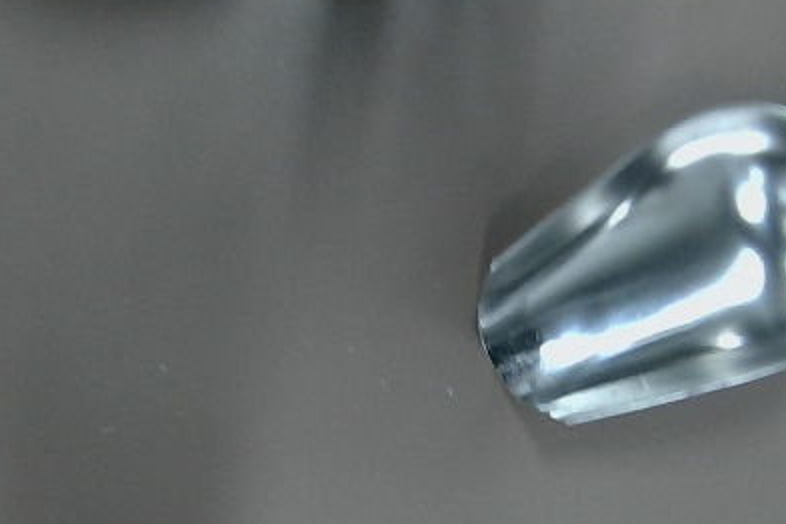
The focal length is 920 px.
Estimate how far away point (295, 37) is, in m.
0.391
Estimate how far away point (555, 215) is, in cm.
38.4
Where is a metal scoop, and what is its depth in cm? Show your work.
Pixel: (717, 261)
Edge pixels: (712, 110), (785, 366)
Size in pixels = sqrt((785 - 712)**2 + (366 - 110)**2) = 266 px
Physical size ~ 10.6 cm
Depth = focal length * physical size / size in pixels = 920 * 10.6 / 266 = 36.7 cm
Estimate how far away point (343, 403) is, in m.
0.383
